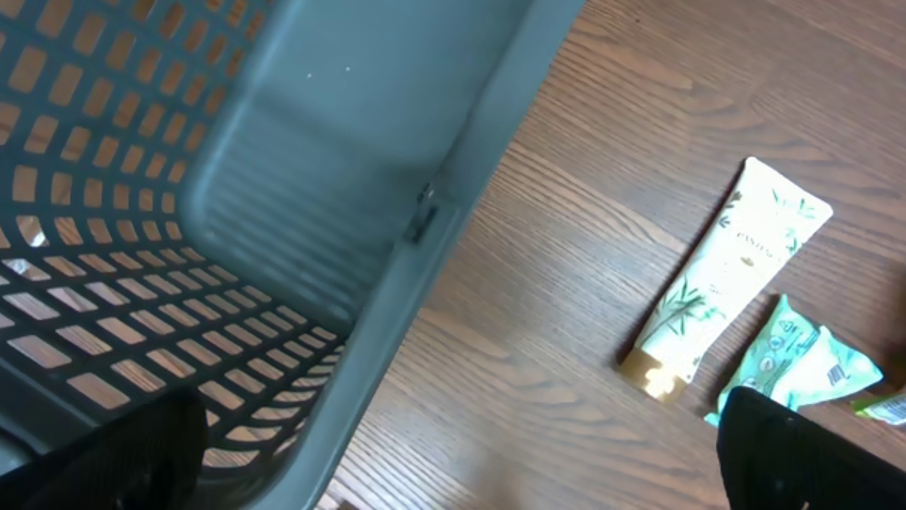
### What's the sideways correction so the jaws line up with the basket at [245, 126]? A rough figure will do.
Roughly 19 cm to the left for the basket.

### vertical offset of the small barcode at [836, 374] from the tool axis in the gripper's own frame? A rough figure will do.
Move 18 cm down.

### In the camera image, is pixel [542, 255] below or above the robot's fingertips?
In the camera image, pixel [542, 255] is above the robot's fingertips.

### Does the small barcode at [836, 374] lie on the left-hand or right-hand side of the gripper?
The answer is right.

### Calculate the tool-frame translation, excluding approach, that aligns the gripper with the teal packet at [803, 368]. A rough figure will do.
Shift 26 cm to the right and 17 cm down.

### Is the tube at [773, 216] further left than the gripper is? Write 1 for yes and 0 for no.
0

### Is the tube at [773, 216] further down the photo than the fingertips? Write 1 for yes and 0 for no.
0.

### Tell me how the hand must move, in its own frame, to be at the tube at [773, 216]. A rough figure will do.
The hand-frame displacement from the fingertips to the tube at [773, 216] is 25 cm to the right, 8 cm down and 28 cm forward.

